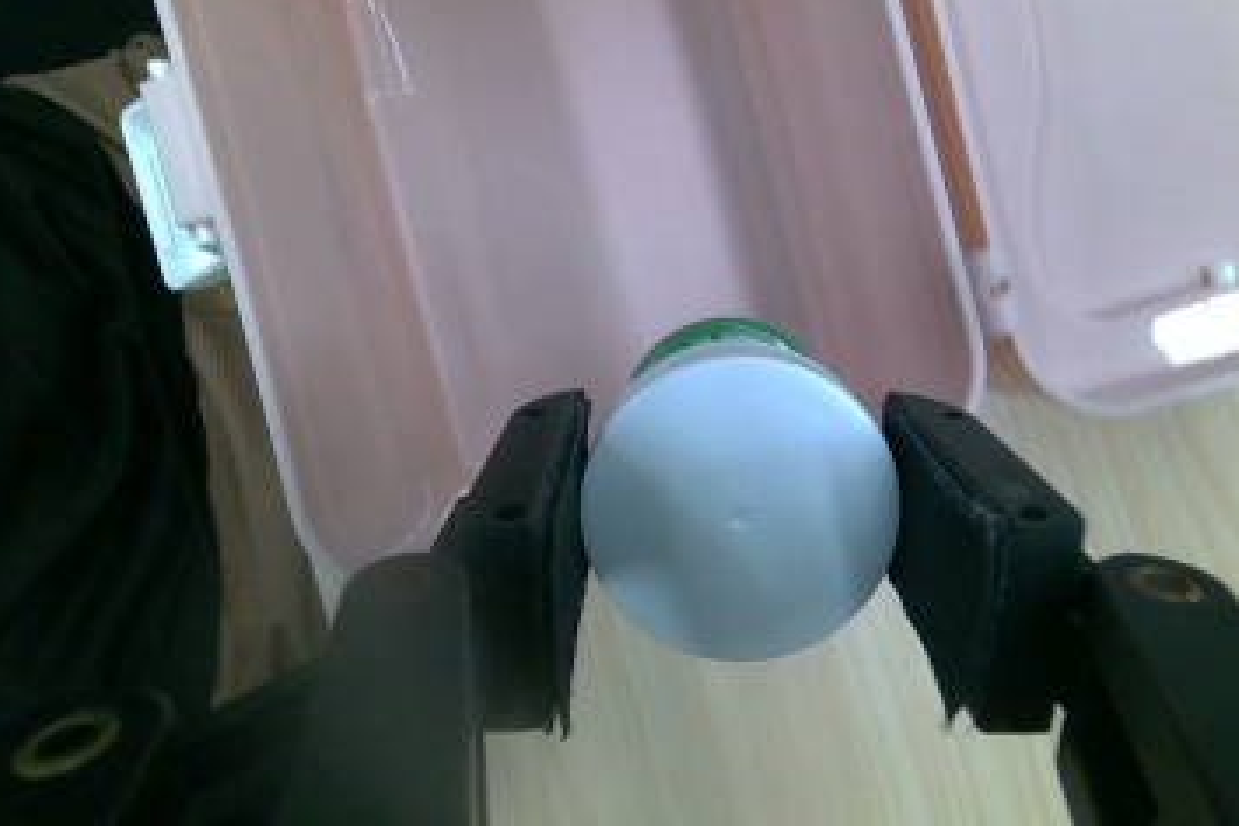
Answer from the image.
**Question:** How wide does the hand have to open to take the small bottle seen at (740, 502)? Tell me briefly.
**Answer:** About 0.038 metres across.

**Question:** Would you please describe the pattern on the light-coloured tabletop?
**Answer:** The tabletop has a pale wood-grain pattern with fine streaks.

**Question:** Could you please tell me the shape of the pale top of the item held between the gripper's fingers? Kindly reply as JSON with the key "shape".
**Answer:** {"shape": "round"}

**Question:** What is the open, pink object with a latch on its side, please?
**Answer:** A plastic storage box

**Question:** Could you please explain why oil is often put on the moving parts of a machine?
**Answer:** Oil reduces friction between the parts, so they move smoothly and wear out more slowly.

